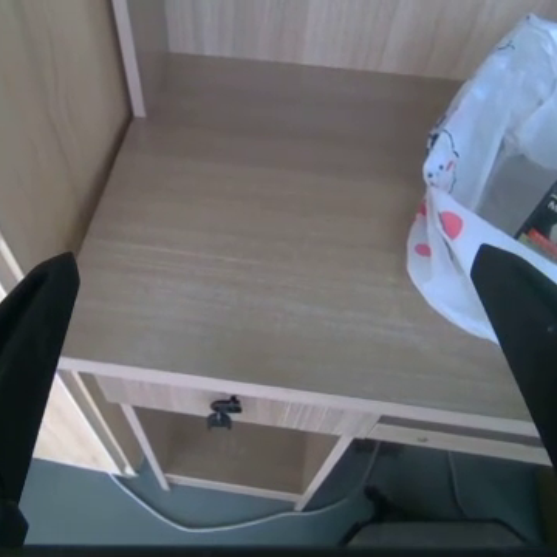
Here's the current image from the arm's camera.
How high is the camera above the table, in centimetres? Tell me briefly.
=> It's 41.3 cm up.
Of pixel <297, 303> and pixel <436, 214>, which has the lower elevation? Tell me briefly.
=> It's pixel <297, 303>.
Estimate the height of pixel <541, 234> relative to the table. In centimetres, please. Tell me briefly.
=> Its height is 4.9 cm.
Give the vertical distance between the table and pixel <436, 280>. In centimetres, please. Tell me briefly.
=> Its height is 3.9 cm.
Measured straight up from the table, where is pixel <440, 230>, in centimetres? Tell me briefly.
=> Its height is 5.6 cm.
